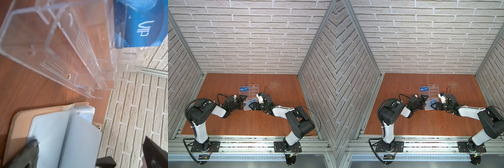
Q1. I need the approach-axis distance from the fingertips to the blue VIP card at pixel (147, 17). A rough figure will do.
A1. 44 millimetres

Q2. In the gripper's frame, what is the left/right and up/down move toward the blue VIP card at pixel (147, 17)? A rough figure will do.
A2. right: 49 millimetres, up: 93 millimetres

